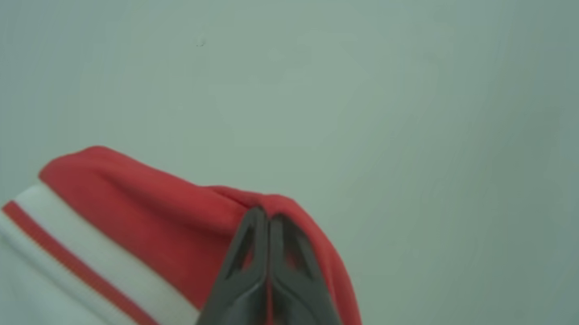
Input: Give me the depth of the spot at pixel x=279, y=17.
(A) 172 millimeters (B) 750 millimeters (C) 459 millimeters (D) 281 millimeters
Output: C
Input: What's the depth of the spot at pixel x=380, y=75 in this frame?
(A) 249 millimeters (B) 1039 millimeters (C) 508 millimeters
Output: C
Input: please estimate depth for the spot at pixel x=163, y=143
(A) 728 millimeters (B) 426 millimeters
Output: B
